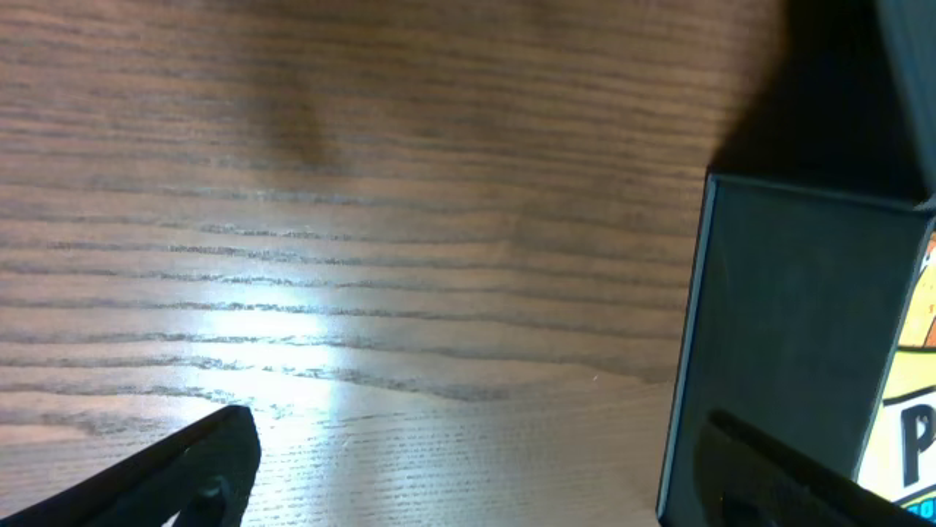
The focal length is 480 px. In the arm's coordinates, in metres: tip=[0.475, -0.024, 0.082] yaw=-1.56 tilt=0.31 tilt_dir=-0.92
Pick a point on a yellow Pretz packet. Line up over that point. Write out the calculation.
Yellow Pretz packet: pixel (898, 460)
Where the gripper would land: (409, 290)
Offset right in the image ≈ 0.141 m
Offset up in the image ≈ -0.039 m
Image right, in the arm's axes = (cos(yaw), sin(yaw)) = (cos(-1.56), sin(-1.56)) = (0.011, -1.000)
Image up, in the arm's axes = (-sin(yaw), cos(yaw)) = (1.000, 0.011)
Move = offset right × image right + offset up × image up = 0.141 × (0.011, -1.000) + (-0.039) × (1.000, 0.011) = (-0.037, -0.141) m
Target = tip + move = (0.475, -0.024) + (-0.037, -0.141) = (0.438, -0.165) m
Distance to move = √((-0.037)² + (-0.141)²) = 0.146 m
Already lined up (within 0.02 m)? 0.146 ≥ 0.02, so no
